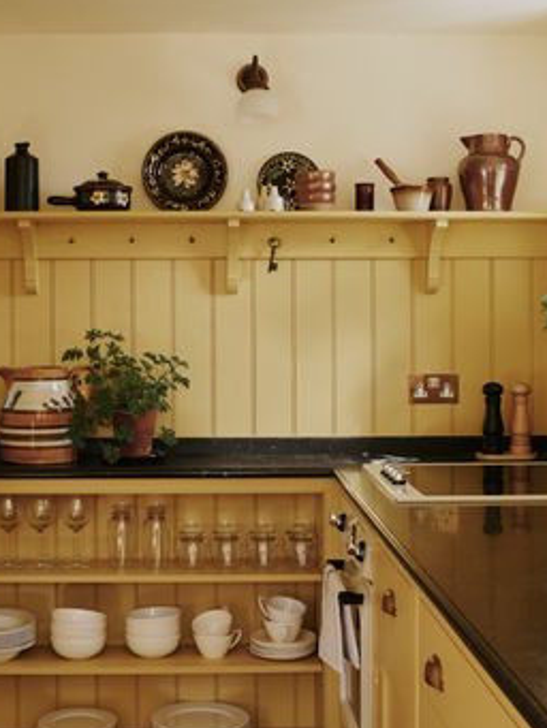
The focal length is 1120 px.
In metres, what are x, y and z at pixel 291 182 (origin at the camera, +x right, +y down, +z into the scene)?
(0.06, -0.59, 3.68)

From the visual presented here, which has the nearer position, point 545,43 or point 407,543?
point 407,543

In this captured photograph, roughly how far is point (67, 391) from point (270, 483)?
2.27 feet

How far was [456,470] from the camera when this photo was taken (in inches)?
131

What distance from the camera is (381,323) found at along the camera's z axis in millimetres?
3735

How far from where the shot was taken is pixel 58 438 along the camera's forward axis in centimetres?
337

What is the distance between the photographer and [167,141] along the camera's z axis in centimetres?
366

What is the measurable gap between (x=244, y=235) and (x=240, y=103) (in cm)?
44

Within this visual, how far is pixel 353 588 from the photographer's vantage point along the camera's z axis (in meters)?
2.78

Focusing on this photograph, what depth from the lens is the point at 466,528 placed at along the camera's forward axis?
7.91 feet

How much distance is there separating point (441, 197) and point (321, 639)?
4.74 feet

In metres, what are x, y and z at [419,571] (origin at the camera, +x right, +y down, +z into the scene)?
(0.26, 0.37, 2.00)

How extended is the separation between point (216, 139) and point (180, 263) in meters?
0.43

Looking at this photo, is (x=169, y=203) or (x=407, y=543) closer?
(x=407, y=543)

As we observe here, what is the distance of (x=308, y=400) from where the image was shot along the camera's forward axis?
3719 millimetres

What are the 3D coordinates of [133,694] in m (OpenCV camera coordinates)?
(-0.45, 1.07, 3.59)

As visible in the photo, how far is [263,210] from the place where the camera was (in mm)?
3537

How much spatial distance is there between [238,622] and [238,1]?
194cm

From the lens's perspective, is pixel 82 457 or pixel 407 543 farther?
pixel 82 457

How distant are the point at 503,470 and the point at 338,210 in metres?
1.00

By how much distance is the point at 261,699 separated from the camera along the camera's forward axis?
142 inches
